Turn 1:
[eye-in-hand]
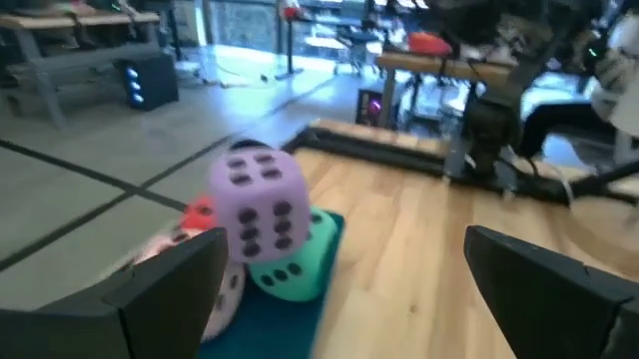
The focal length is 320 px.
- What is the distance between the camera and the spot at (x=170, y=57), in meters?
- 3.358 metres
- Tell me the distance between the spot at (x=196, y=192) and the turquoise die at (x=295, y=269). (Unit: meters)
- 1.906 metres
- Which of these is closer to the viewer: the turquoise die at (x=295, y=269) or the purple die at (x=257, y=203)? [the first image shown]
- the purple die
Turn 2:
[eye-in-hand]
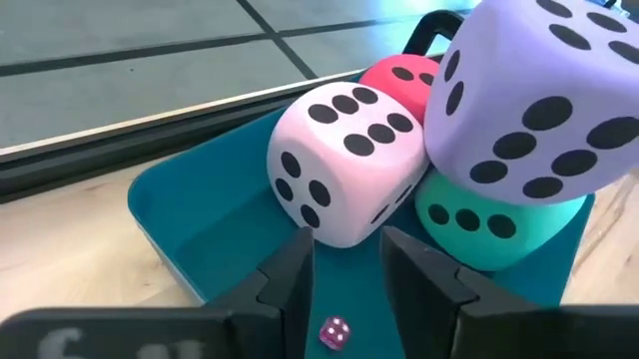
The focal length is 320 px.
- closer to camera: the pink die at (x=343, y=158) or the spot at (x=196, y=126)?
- the pink die at (x=343, y=158)
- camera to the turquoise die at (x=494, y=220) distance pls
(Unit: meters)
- 0.200 metres
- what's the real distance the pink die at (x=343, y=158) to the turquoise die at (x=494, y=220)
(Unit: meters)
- 0.108 metres
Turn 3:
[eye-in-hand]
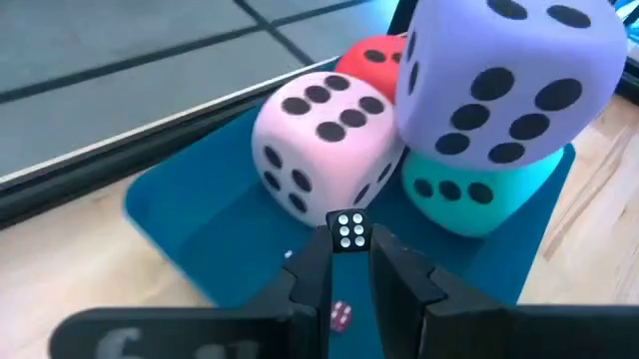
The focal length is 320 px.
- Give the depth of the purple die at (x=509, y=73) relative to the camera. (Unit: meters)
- 0.130 metres
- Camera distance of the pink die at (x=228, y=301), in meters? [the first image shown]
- 0.315 metres
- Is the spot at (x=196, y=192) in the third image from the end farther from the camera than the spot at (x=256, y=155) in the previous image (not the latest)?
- yes
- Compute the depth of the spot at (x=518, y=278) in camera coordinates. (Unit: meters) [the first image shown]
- 0.083 metres
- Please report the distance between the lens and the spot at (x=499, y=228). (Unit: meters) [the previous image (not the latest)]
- 0.199 metres
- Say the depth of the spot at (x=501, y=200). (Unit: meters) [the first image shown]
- 0.562 metres
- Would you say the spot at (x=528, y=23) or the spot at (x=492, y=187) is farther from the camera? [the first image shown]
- the spot at (x=492, y=187)
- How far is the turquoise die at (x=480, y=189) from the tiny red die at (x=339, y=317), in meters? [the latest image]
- 0.119 metres
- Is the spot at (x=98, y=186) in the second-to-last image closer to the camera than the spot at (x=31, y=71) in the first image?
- yes
